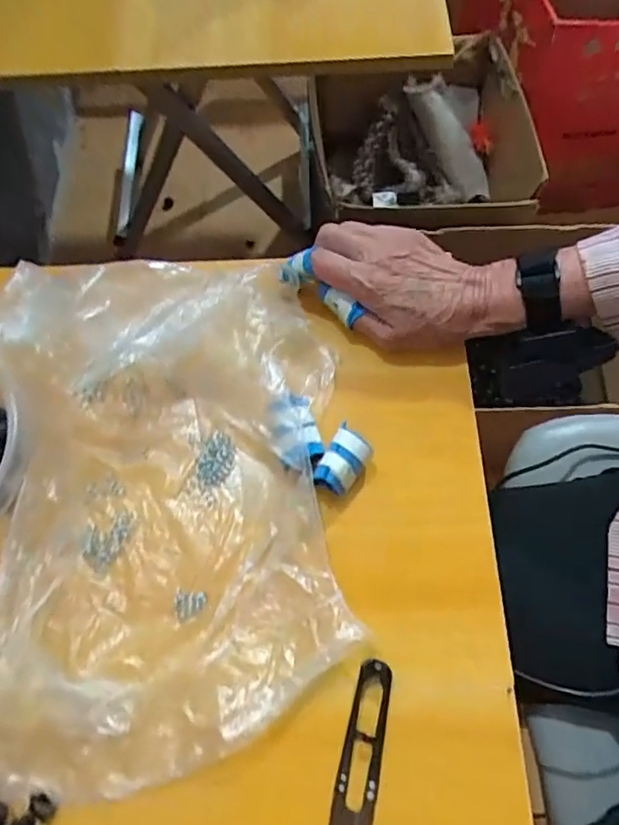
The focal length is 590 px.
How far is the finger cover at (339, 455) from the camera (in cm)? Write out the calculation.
Opposite edges: (361, 435), (327, 489)
Real size ≈ 4.0 cm
Size in the image = √((361 − 327)² + (489 − 435)²) = 64 px
Distance = focal length × real size ÷ size in the image = 590 × 4.0 ÷ 64 = 36.9 cm
